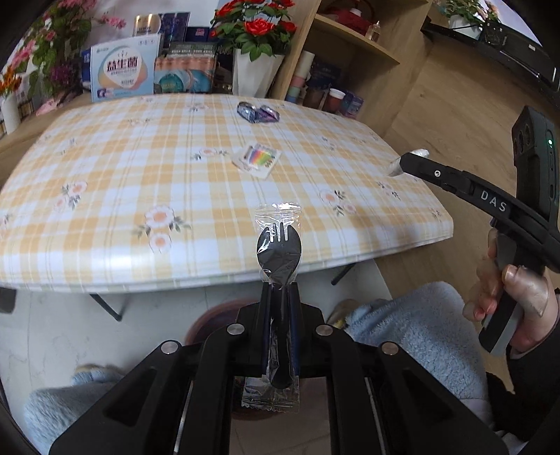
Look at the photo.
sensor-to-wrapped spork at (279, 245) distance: 14.1 cm
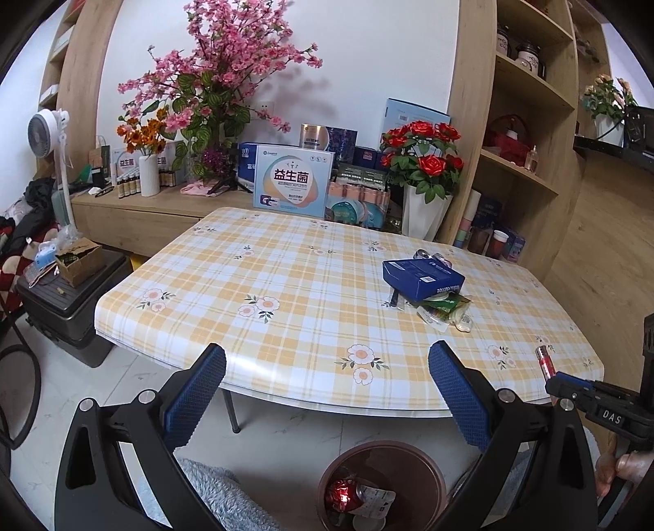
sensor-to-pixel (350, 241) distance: 68.1 cm
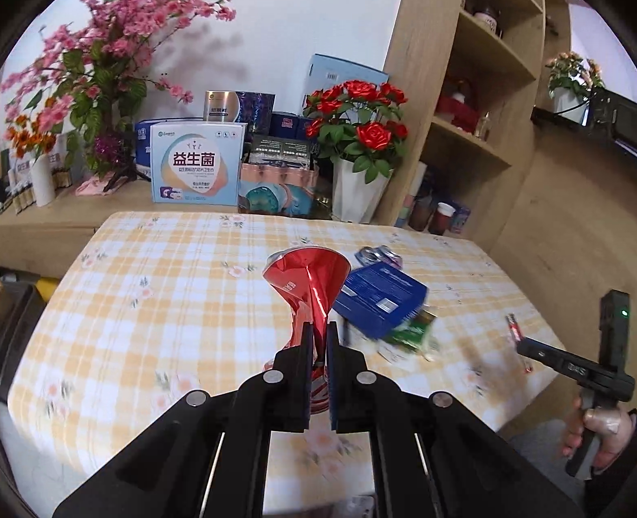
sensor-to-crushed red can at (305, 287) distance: 12.5 cm
